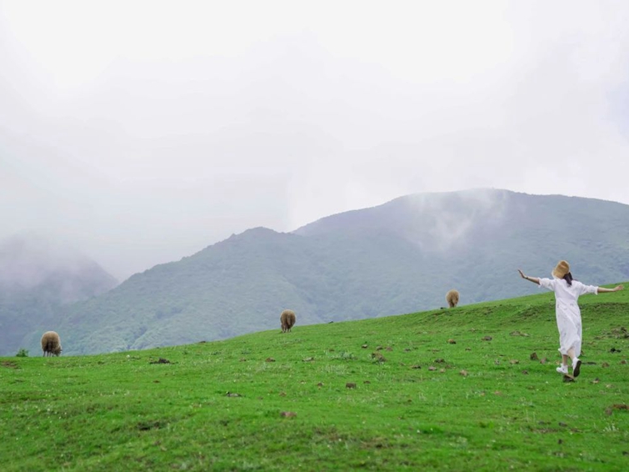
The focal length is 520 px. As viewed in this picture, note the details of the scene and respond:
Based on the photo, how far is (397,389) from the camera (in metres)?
20.1

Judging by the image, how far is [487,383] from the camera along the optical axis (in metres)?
21.1

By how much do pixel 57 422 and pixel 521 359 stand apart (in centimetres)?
2128

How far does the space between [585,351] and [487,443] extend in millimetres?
18465

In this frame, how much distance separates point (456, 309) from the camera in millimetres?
50921

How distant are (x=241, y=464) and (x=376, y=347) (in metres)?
21.7

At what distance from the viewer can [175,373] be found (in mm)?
25200

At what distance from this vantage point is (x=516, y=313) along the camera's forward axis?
1756 inches

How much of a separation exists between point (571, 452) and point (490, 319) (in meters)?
33.5

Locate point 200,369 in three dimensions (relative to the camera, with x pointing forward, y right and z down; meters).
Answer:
(26.13, -5.86, 6.82)

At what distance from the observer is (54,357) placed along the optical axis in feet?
123

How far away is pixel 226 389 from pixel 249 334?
43306mm

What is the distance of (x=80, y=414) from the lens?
16.8 metres

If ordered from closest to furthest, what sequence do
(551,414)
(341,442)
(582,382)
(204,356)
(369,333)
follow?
1. (341,442)
2. (551,414)
3. (582,382)
4. (204,356)
5. (369,333)

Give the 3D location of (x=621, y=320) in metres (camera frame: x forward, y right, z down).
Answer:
(38.74, 22.17, 6.16)

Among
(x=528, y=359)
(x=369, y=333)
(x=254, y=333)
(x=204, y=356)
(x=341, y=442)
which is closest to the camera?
(x=341, y=442)

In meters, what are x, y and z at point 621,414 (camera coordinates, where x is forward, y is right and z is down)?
(16.36, 9.36, 5.49)

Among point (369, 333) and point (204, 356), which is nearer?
point (204, 356)

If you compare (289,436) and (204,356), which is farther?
(204,356)

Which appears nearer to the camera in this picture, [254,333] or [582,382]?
[582,382]

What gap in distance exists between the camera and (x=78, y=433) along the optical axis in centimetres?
1530

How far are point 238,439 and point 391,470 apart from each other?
434 centimetres

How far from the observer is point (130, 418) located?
15.8m
